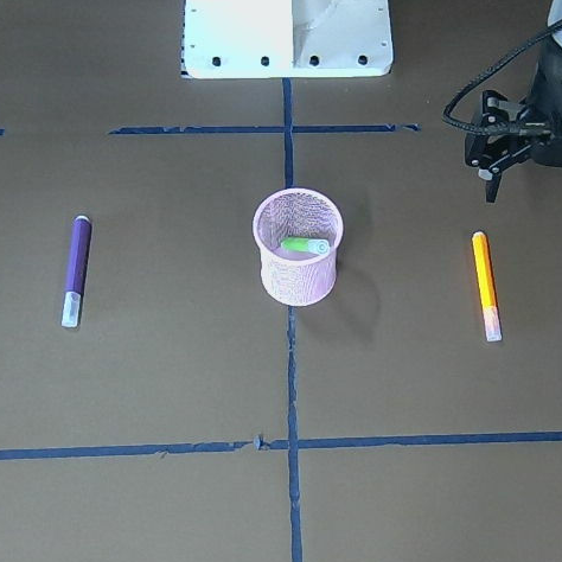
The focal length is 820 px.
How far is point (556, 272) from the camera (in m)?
0.93
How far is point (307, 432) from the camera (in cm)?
84.1
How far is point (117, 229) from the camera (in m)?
0.93
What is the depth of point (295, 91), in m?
1.01
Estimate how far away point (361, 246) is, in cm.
93.3
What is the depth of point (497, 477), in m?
0.83
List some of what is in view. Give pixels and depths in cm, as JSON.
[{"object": "orange highlighter pen", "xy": [486, 279], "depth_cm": 91.6}, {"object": "purple highlighter pen", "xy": [81, 232], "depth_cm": 91.8}]
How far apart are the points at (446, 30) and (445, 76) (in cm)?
7.8
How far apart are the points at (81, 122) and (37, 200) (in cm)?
12.1
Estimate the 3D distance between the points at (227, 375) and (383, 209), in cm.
27.3
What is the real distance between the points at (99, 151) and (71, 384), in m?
0.30
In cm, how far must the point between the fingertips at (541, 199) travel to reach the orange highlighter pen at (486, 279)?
20.2
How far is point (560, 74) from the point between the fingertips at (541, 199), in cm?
17.5
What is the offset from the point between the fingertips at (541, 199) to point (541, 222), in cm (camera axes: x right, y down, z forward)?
5.6, -1.7, 24.0
